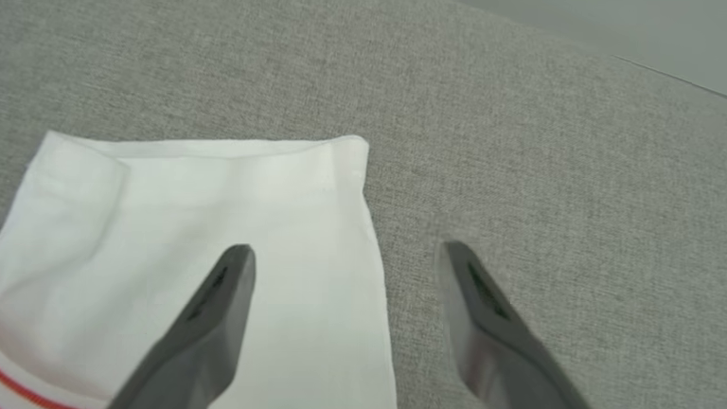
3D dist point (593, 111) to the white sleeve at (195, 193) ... 18 cm.
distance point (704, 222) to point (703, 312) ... 4 cm.
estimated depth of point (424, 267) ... 18 cm.
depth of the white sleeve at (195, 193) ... 16 cm.
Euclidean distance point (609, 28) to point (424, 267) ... 53 cm.
